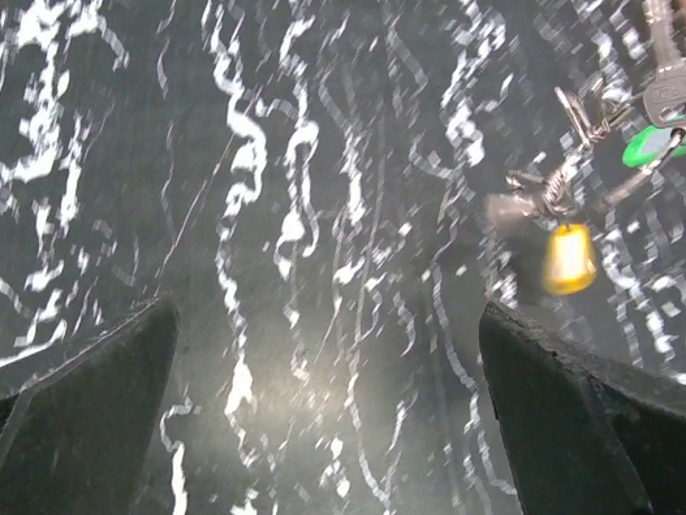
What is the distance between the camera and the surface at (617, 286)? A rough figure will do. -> 382 millimeters.
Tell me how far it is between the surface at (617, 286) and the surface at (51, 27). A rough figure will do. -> The distance is about 460 millimeters.
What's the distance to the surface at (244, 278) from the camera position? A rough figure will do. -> Around 328 millimeters.
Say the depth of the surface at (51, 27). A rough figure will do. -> It's about 362 millimeters away.
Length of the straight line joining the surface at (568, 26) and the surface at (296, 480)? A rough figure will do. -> Estimated: 450 millimeters.
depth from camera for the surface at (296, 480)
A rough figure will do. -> I'd say 294 millimeters.
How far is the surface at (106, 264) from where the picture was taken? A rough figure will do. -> Approximately 314 millimeters.
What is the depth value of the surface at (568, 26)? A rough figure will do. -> About 468 millimeters.
